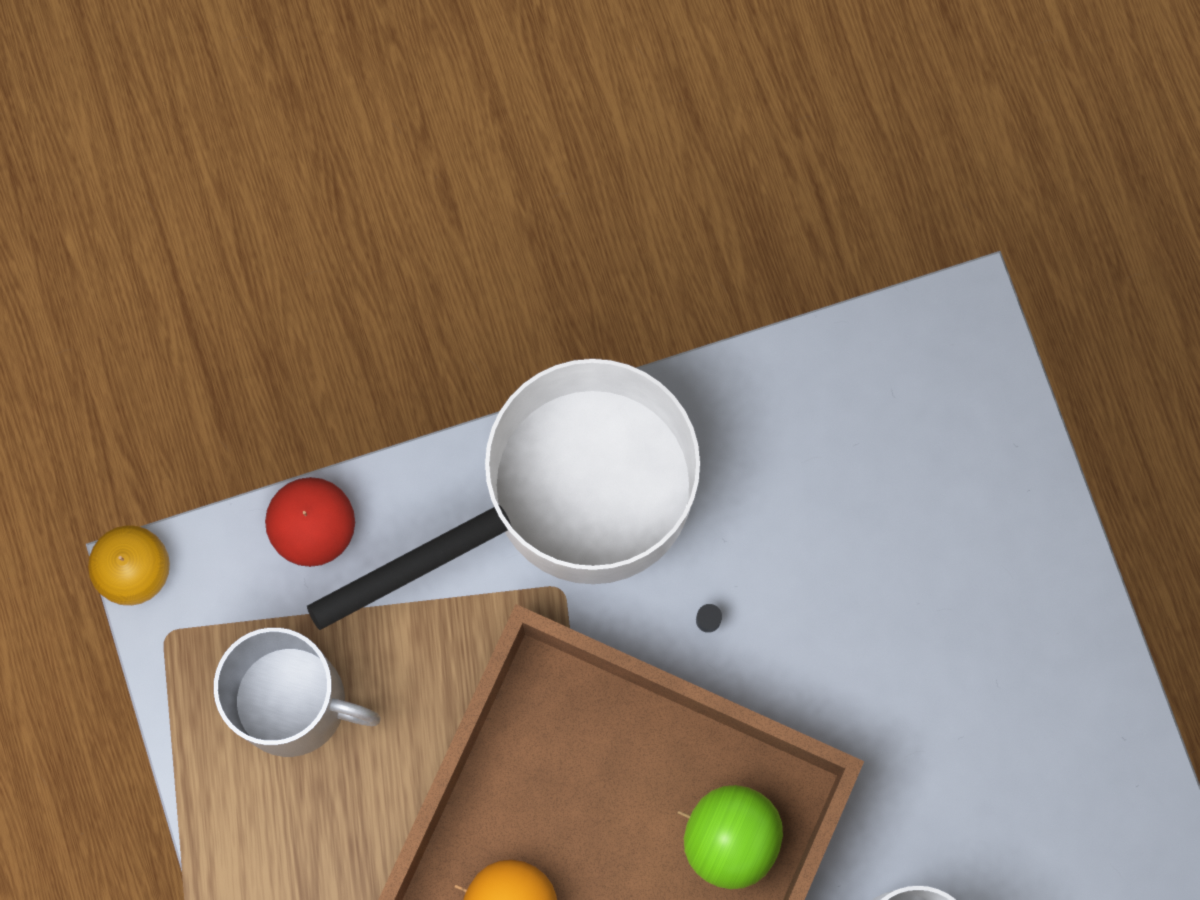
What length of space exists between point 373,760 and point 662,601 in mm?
268

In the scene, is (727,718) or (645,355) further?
(645,355)

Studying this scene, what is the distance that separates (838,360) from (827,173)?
870 millimetres

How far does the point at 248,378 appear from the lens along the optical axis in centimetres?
294.8

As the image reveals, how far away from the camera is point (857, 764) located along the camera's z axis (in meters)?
2.02

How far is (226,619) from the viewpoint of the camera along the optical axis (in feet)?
6.96

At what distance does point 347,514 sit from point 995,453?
1.763 ft

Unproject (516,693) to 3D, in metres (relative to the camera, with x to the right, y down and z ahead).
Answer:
(-0.068, 0.198, 2.106)

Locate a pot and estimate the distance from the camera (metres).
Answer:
(567, 483), 2.140 metres

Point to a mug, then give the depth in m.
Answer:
(283, 693), 2.105 m

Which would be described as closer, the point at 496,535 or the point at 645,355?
the point at 496,535

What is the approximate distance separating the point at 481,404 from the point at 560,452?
0.81 metres

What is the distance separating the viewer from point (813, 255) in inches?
117.23

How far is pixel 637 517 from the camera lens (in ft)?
7.00

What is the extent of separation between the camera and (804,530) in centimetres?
213.7

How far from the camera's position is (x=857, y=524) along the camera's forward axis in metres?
2.14

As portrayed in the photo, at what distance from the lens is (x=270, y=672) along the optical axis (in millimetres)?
2108

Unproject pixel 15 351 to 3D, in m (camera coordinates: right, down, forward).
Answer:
(-0.667, -0.112, 2.954)
